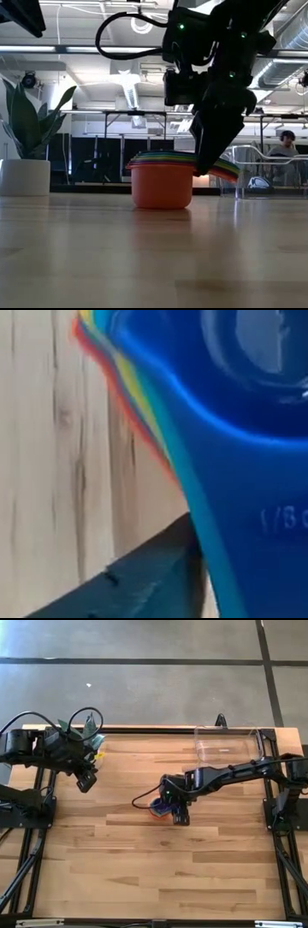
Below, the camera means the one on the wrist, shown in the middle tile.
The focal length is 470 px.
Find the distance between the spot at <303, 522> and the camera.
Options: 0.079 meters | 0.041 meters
0.079 meters

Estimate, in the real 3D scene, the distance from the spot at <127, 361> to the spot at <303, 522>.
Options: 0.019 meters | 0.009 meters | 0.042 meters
0.042 meters

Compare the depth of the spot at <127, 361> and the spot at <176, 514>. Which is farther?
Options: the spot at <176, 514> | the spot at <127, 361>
the spot at <176, 514>

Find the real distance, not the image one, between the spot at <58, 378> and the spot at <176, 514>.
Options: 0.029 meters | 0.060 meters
0.060 meters

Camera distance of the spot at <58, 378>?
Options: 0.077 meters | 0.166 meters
0.166 meters

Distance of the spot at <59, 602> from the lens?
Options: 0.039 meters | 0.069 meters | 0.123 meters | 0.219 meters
0.069 meters

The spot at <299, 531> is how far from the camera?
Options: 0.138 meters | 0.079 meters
0.079 meters

